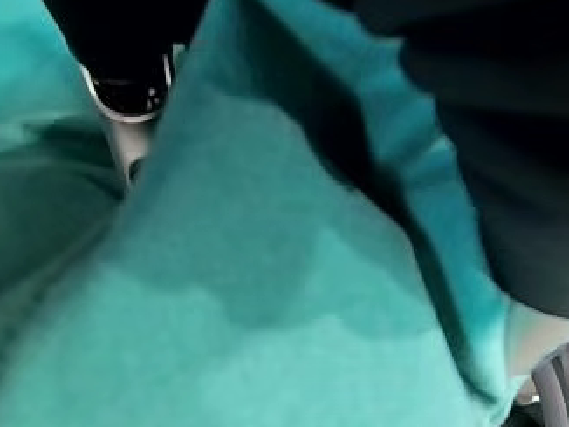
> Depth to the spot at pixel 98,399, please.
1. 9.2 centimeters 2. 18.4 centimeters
1.
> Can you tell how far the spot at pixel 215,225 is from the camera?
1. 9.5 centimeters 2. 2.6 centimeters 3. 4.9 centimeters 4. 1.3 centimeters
1.
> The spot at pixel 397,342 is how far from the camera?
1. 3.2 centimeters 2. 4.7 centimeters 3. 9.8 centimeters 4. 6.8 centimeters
3.
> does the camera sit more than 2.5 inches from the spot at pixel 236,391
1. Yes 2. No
1.
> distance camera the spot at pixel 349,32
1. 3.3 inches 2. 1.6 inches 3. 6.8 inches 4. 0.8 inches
1.
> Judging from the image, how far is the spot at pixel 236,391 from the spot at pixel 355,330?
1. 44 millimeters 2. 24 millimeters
2.
